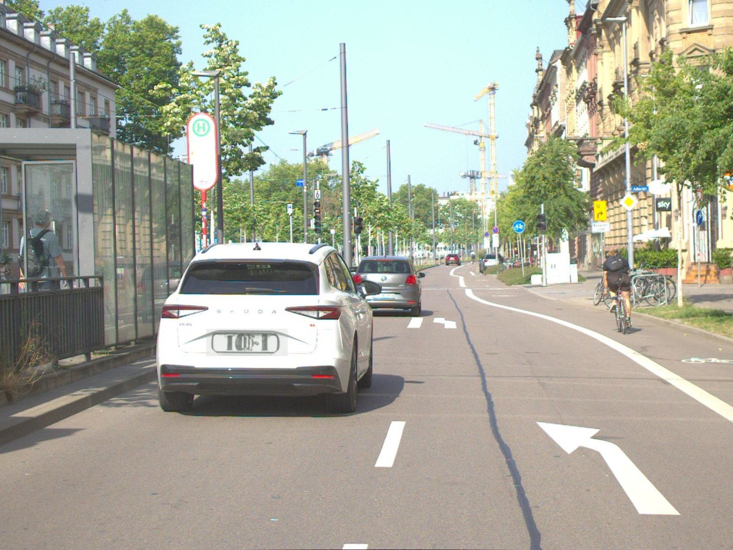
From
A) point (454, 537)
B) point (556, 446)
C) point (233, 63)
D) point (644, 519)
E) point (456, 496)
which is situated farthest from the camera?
point (233, 63)

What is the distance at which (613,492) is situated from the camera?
10038mm

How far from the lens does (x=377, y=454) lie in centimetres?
1192

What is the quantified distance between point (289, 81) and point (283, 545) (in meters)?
23.8

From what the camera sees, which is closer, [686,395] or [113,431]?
[113,431]

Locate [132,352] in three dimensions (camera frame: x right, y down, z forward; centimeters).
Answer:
(-288, 95, 1934)

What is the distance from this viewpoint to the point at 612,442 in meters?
12.8

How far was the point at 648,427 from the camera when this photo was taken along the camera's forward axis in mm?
13912

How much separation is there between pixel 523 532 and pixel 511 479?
2054 millimetres

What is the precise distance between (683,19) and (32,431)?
54.0 metres

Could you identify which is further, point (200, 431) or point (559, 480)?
point (200, 431)

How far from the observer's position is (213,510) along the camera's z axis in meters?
9.27

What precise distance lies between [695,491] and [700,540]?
188 centimetres

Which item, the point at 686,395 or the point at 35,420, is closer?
the point at 35,420

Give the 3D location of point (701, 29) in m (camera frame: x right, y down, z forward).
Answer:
(13.33, -9.71, 62.44)

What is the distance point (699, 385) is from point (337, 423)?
6058 millimetres

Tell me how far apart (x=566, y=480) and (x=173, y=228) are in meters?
13.5

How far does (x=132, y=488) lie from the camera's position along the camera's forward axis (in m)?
10.0

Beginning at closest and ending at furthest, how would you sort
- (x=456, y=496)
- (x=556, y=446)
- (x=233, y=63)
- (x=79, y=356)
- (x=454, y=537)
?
1. (x=454, y=537)
2. (x=456, y=496)
3. (x=556, y=446)
4. (x=79, y=356)
5. (x=233, y=63)

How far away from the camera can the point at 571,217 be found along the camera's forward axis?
253 feet

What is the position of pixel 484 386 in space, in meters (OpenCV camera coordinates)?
(1.35, 1.26, 17.87)

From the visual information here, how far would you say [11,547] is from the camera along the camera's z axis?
26.5 feet

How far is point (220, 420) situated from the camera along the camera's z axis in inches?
559
